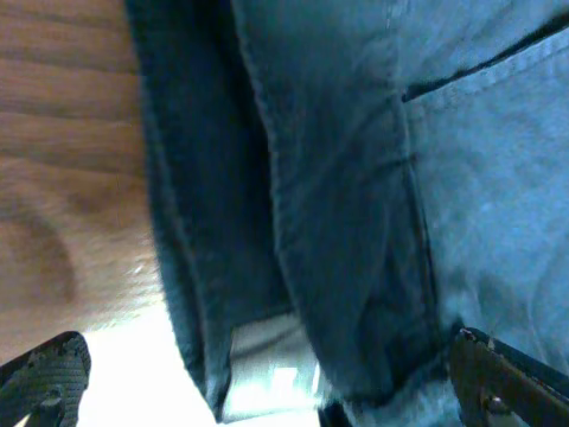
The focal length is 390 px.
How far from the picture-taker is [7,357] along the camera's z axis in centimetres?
10.7

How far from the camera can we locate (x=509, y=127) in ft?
0.505

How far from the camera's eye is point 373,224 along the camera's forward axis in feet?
0.456

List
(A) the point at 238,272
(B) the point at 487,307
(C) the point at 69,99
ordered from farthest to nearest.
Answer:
(B) the point at 487,307
(A) the point at 238,272
(C) the point at 69,99

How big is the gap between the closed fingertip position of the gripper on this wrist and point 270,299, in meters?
0.033

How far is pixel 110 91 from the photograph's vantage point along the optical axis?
4.19 inches

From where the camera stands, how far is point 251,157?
0.121 meters

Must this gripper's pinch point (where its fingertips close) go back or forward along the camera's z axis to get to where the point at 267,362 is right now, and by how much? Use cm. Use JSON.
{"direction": "forward", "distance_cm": 3.5}

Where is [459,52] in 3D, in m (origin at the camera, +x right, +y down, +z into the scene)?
(0.063, -0.058, 0.140)

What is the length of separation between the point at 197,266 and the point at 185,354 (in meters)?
0.030

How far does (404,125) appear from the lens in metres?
0.139

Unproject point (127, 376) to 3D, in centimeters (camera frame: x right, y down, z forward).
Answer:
(-5.0, 5.2, 11.9)

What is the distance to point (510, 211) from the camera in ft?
0.534

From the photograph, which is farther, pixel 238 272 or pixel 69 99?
pixel 238 272

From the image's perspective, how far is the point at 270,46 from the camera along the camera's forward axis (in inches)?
4.61

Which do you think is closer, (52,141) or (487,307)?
(52,141)

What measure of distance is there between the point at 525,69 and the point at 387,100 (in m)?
0.062

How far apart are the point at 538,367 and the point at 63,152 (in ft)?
0.407

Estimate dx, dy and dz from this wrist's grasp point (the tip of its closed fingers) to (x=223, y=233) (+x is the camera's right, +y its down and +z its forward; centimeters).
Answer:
(-1.5, -2.8, 2.6)

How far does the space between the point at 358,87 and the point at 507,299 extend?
0.114 m

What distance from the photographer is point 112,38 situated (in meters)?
0.104

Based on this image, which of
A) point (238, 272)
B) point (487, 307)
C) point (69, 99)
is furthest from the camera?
point (487, 307)

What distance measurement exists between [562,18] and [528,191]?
0.224ft

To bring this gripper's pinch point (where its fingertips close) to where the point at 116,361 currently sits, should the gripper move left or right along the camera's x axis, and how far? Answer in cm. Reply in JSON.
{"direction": "left", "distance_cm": 4.8}

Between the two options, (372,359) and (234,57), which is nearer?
(234,57)

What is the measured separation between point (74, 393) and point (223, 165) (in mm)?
72

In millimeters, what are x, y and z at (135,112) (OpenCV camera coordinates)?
(-43, -29, 109)
